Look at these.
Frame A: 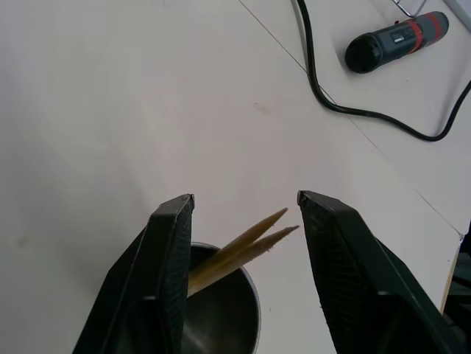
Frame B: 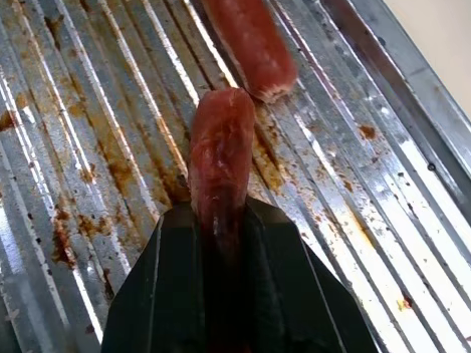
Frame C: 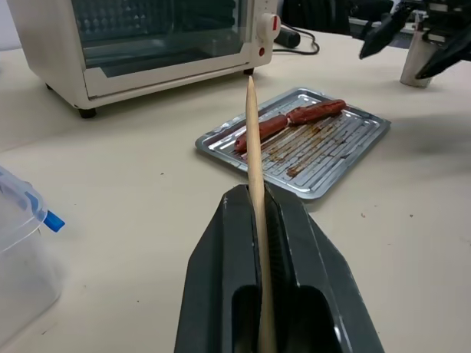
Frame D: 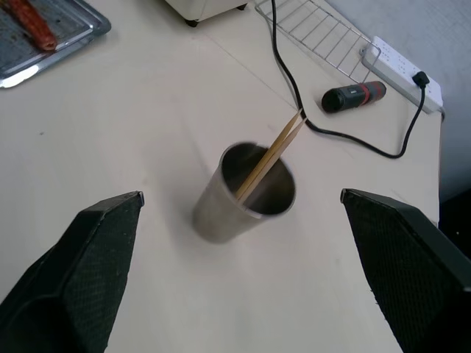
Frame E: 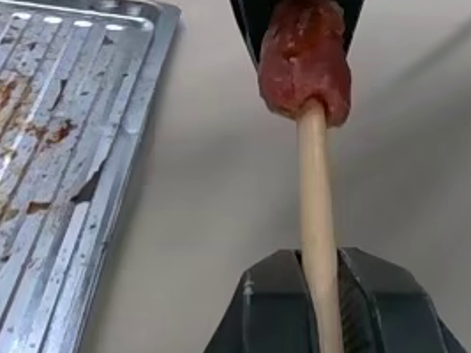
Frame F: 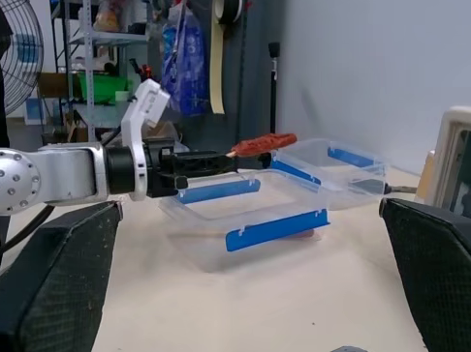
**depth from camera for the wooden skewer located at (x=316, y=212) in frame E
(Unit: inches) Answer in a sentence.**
In camera coordinates, the wooden skewer located at (x=316, y=212) in frame E has a depth of 4.1 inches.

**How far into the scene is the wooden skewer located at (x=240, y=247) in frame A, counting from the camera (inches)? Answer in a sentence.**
The range from the camera to the wooden skewer located at (x=240, y=247) in frame A is 5.6 inches.

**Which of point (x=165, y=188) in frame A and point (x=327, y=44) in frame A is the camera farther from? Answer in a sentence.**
Between point (x=165, y=188) in frame A and point (x=327, y=44) in frame A, the object deeper in the scene is point (x=327, y=44) in frame A.

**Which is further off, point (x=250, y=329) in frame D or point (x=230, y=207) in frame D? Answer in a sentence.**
Seen from the camera, of point (x=250, y=329) in frame D and point (x=230, y=207) in frame D the further one is point (x=250, y=329) in frame D.

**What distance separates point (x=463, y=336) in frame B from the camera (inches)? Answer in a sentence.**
Relative to the camera, point (x=463, y=336) in frame B sits at a depth of 4.6 inches.

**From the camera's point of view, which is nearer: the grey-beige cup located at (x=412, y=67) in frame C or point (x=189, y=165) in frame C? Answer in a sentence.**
Between the grey-beige cup located at (x=412, y=67) in frame C and point (x=189, y=165) in frame C, the one closer to the camera is point (x=189, y=165) in frame C.

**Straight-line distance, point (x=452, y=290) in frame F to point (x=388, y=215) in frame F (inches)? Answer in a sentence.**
In the real scene, point (x=452, y=290) in frame F and point (x=388, y=215) in frame F are separated by 1.2 inches, point to point.

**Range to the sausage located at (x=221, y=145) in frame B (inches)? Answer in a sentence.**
The sausage located at (x=221, y=145) in frame B appears at a camera distance of 3.5 inches.

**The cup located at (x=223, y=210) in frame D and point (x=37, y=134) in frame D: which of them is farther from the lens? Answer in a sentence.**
Between point (x=37, y=134) in frame D and the cup located at (x=223, y=210) in frame D, the one that lies farther from the camera is point (x=37, y=134) in frame D.

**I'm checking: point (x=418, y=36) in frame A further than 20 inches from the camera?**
no

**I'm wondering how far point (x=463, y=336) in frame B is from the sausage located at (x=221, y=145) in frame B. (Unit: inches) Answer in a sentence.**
Measured in 3D, the distance from the sausage located at (x=221, y=145) in frame B to point (x=463, y=336) in frame B is 3.5 inches.

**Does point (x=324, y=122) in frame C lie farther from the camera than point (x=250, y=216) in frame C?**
yes

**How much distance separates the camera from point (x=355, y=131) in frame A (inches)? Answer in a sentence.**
Point (x=355, y=131) in frame A is at a depth of 11.0 inches.

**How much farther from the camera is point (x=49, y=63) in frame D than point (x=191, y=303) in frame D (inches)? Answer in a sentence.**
The additional distance from the camera to point (x=49, y=63) in frame D, beyond point (x=191, y=303) in frame D, is 1.8 inches.

